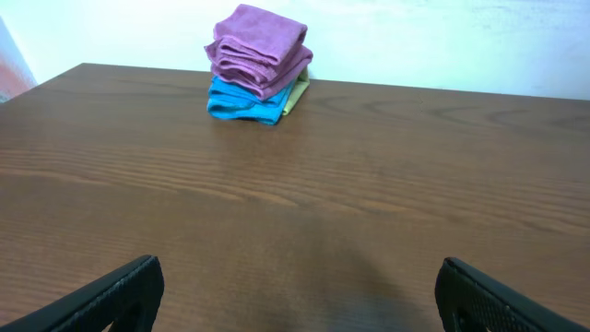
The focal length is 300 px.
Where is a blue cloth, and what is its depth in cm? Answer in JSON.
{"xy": [234, 104], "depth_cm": 45.2}
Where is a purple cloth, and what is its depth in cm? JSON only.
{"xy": [259, 54], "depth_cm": 40.4}
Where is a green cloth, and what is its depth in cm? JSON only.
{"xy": [296, 97], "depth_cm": 51.9}
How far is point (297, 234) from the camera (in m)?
0.30
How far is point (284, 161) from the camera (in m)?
0.39
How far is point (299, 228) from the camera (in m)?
0.31
